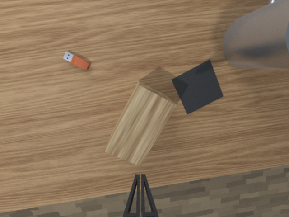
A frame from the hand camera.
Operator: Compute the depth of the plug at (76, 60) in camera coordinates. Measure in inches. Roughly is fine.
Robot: 9 in.
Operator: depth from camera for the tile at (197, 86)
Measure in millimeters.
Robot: 249 mm.
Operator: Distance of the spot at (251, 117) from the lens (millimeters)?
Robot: 275 mm.
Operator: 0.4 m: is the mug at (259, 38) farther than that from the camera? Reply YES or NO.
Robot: NO.
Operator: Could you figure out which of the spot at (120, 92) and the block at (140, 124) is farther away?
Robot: The spot at (120, 92).
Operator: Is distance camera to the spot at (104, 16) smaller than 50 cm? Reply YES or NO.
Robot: YES.
